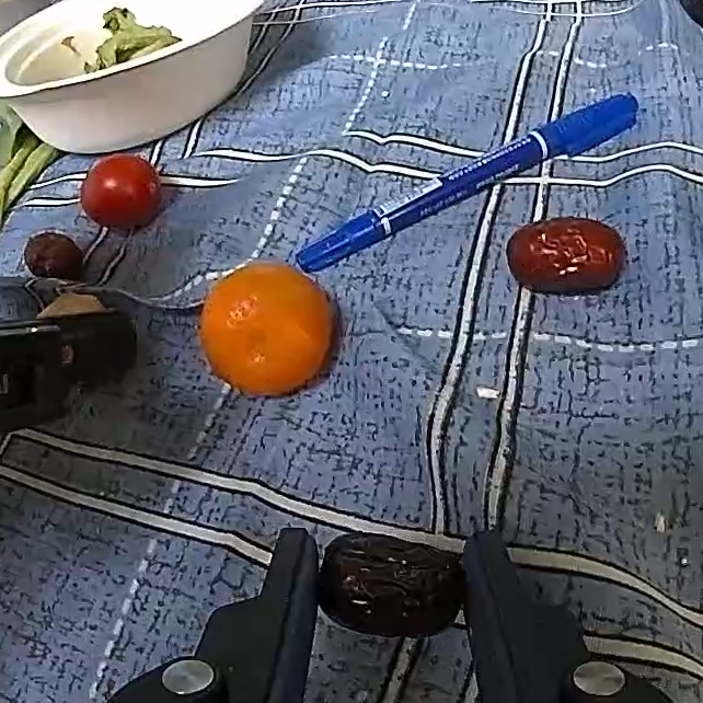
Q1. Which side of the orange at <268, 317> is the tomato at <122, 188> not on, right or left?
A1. right

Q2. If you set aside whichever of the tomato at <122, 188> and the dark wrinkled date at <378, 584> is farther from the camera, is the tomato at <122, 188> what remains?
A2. no

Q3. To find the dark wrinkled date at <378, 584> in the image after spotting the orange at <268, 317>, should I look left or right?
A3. right

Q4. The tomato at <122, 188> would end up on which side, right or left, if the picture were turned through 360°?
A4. left

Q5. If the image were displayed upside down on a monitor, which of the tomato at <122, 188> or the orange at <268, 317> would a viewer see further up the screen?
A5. the orange

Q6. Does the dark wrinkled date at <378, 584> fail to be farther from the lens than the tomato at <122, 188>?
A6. yes

